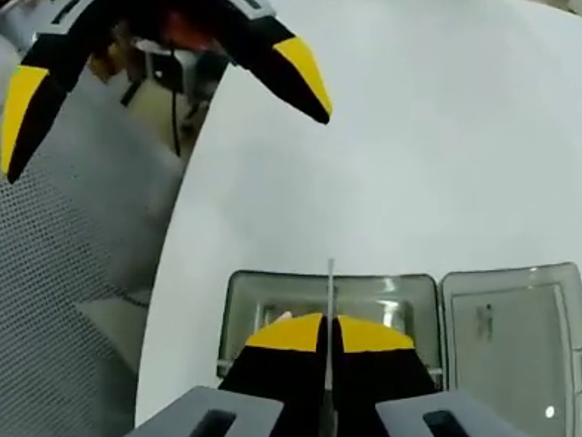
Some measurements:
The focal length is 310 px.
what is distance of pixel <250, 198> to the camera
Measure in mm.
around 255 mm
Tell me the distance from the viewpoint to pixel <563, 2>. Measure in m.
around 1.943 m
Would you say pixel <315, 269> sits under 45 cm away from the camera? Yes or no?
yes
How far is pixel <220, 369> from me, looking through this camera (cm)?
around 14.7 cm
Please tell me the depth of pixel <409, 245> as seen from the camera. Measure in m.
around 0.216 m
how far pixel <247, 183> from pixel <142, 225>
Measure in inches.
around 4.0 in
